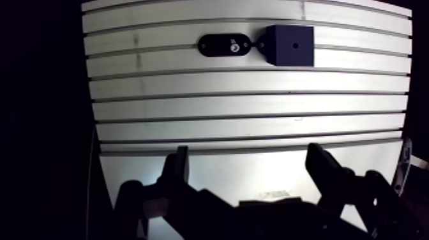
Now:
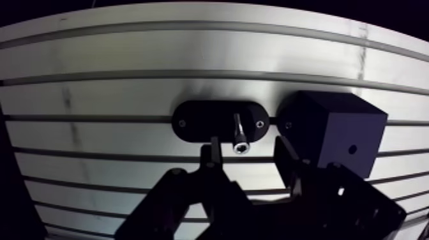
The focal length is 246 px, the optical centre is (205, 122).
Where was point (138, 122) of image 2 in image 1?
[178, 49]
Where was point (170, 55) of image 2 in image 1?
[196, 12]
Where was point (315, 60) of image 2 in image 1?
[273, 10]
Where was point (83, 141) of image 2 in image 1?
[144, 64]
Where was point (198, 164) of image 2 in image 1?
[213, 73]
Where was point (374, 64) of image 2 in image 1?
[311, 10]
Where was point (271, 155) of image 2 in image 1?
[256, 66]
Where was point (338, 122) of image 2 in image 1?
[282, 30]
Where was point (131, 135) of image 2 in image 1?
[174, 57]
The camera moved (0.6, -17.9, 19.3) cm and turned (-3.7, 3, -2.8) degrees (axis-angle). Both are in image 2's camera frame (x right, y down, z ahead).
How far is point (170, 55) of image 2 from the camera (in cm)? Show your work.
Same point in image 1: (196, 12)
Lens distortion: too large to triangulate
Depth ≈ 23.8 cm
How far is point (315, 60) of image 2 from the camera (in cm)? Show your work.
Same point in image 1: (273, 10)
Lens distortion: too large to triangulate
Depth ≈ 24.0 cm
